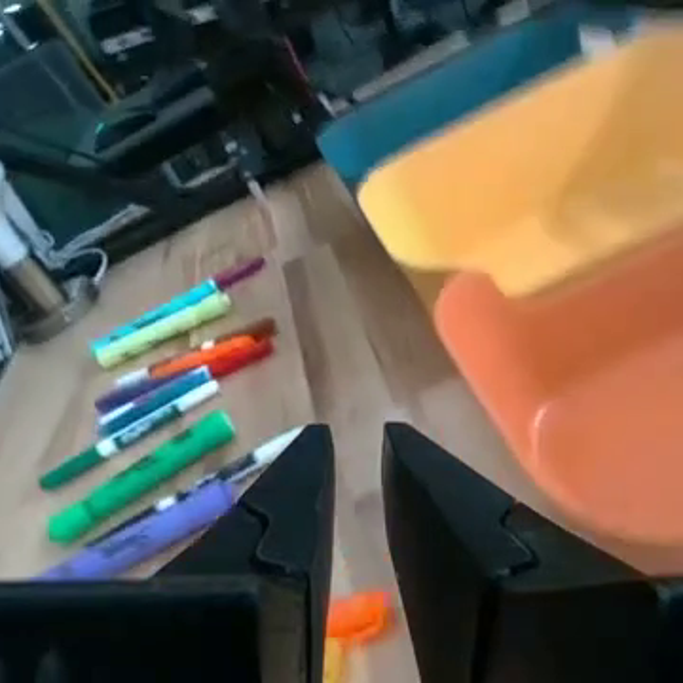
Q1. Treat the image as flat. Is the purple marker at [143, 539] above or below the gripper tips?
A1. below

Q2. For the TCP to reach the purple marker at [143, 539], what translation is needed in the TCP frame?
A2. 8.9 cm left; 14.7 cm down; 16.3 cm forward

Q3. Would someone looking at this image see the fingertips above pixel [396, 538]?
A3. yes

